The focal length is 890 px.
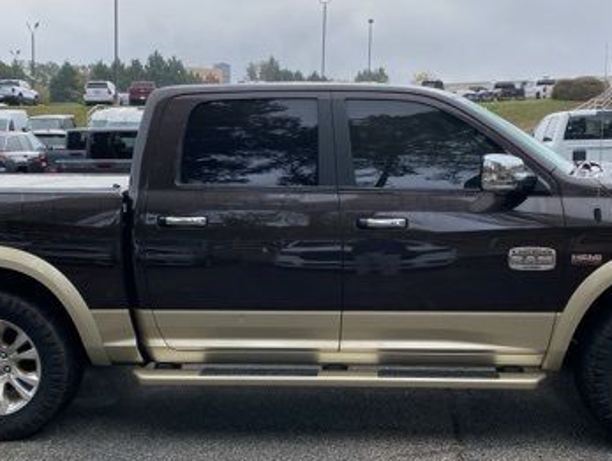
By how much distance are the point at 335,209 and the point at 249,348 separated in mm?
889

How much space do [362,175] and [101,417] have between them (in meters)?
2.19

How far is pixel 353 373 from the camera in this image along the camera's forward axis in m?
4.70

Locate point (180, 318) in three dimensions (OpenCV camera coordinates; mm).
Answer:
(-677, 478, 4810)

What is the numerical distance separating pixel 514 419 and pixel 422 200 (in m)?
1.53

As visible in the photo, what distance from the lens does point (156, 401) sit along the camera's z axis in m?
5.68

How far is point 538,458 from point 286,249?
171 cm

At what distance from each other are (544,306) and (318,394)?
69.0 inches

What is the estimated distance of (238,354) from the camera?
15.8 feet

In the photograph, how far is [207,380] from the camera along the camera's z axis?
15.4 ft

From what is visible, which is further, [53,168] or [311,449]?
[53,168]

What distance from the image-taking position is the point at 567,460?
455cm

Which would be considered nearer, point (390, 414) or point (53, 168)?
point (390, 414)

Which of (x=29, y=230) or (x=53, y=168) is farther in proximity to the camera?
(x=53, y=168)

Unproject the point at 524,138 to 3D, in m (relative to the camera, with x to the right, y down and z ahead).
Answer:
(1.19, -0.50, 4.86)

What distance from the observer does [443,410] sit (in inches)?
212

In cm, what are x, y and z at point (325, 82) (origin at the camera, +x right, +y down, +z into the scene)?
(11, -83, 504)

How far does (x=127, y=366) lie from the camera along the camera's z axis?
5183mm

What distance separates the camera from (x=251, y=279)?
15.5 feet

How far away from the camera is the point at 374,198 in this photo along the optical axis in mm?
4709

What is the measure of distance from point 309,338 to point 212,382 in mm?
568
